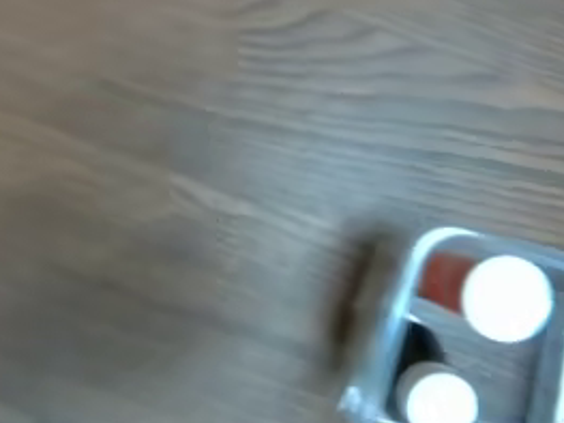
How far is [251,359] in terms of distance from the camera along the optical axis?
1.365ft

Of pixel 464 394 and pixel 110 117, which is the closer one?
pixel 464 394

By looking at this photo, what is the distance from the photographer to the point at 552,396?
40.3 cm

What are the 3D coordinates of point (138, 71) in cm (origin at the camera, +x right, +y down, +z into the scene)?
(-8.5, -8.2, 40.5)

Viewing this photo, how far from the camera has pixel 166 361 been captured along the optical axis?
410 mm

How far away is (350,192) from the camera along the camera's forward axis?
1.384ft

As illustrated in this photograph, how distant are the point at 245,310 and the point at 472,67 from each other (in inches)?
7.94

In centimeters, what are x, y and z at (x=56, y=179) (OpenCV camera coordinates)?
(-13.2, -1.9, 40.0)

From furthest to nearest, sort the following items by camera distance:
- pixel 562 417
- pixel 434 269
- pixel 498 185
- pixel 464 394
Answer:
pixel 498 185 → pixel 562 417 → pixel 434 269 → pixel 464 394

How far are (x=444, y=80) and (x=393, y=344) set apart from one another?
7.03 inches

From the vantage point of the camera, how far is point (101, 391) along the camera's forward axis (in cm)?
40.5

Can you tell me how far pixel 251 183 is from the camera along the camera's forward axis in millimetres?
414

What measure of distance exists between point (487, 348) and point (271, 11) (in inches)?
9.54

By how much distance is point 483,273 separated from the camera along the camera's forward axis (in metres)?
0.287

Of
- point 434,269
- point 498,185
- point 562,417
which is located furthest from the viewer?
point 498,185

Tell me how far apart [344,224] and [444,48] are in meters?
0.124

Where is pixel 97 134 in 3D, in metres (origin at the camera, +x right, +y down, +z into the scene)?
(-0.109, -0.045, 0.403)

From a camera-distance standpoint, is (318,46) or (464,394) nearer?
(464,394)

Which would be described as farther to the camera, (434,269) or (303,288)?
(303,288)

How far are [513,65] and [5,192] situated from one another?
0.315 m

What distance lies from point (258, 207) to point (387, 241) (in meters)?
0.080

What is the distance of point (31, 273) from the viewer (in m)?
0.399

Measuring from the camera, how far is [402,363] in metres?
0.347
